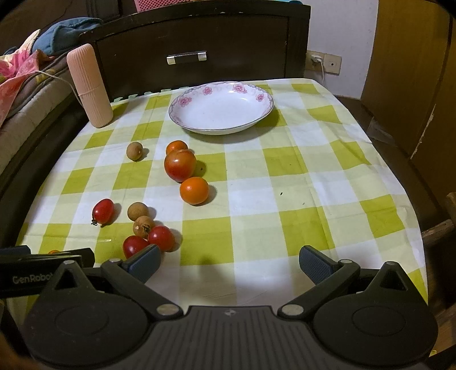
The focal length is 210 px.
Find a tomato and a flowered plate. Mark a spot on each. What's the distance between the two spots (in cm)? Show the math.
Tomato: at (179, 162), depth ≈ 25.5 cm
Flowered plate: at (216, 108), depth ≈ 37.9 cm
Difference in the image plane ≈ 13.1 cm
Depth difference = 37.9 - 25.5 = 12.4 cm
Straight-line distance = sqrt(difference in the image plane^2 + depth difference^2) = sqrt(13.1^2 + 12.4^2) = 18.0 cm
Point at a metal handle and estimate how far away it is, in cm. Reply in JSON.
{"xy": [190, 57], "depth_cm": 39.0}
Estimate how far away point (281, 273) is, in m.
0.198
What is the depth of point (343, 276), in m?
0.072
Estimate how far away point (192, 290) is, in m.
0.191
